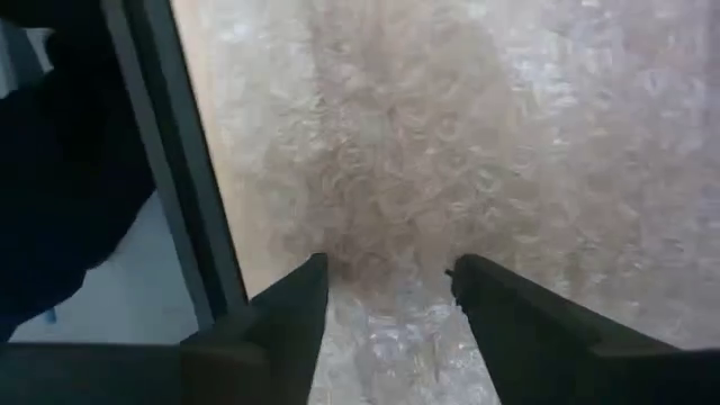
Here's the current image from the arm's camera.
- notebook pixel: not in this picture
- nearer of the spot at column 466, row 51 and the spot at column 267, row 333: spot at column 267, row 333
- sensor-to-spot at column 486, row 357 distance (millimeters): 89
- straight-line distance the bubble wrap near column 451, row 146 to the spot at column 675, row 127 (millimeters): 50
